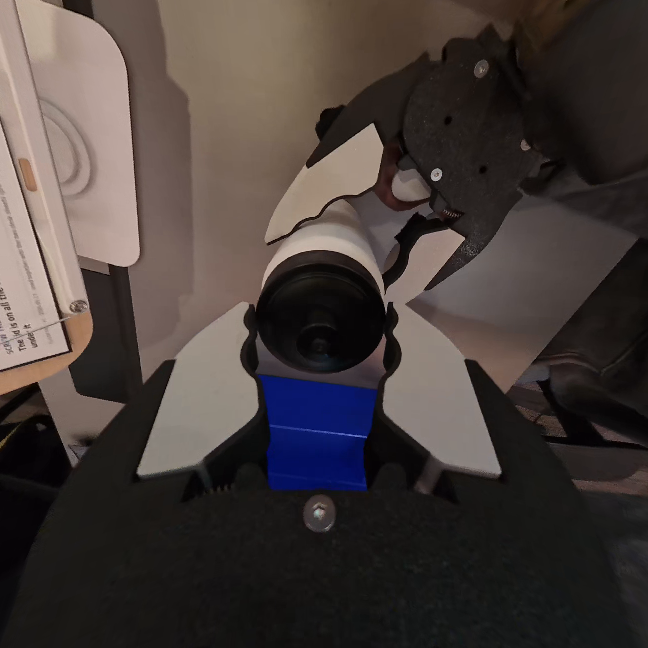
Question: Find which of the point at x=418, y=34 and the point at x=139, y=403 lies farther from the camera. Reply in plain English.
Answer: The point at x=418, y=34 is farther.

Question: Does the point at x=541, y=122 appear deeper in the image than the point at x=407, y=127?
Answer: no

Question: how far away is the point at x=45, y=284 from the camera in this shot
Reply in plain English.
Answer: 21.3 centimetres.

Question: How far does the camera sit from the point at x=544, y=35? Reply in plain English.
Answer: The point at x=544, y=35 sits about 6.8 centimetres away.

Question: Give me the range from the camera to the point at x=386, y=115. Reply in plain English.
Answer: It's about 13.5 centimetres away.

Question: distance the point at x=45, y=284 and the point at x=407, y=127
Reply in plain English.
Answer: I get 27.9 centimetres.

